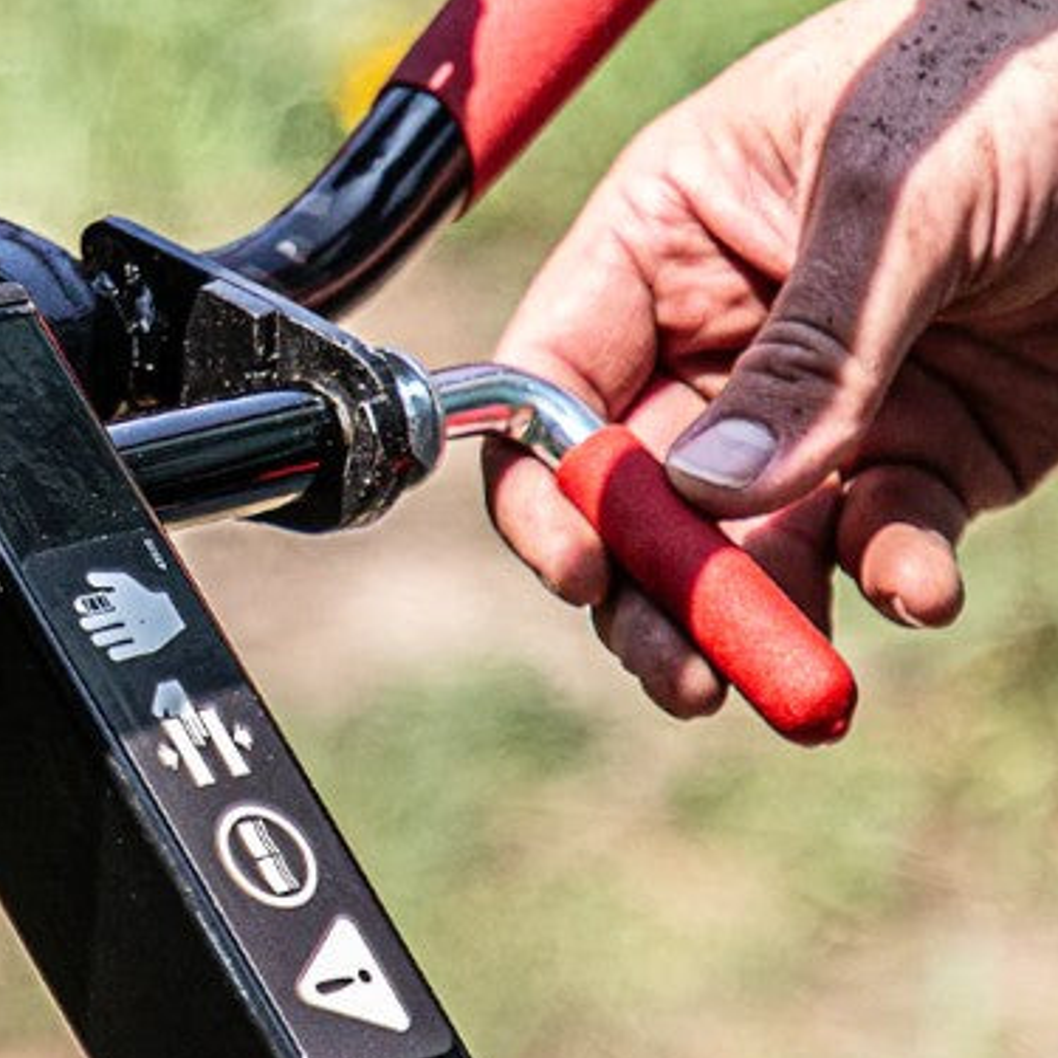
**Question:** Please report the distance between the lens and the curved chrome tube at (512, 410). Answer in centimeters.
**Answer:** about 106.2 cm

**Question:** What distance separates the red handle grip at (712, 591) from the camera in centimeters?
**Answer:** about 103.2 cm

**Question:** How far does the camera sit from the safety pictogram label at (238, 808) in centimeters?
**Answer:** about 93.6 cm

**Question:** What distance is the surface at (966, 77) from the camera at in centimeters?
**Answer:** about 116.1 cm

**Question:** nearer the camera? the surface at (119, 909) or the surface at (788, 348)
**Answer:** the surface at (119, 909)

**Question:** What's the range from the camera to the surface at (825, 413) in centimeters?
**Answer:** about 112.1 cm

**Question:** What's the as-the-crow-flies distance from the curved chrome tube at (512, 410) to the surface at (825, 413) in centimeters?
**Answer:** about 8.9 cm

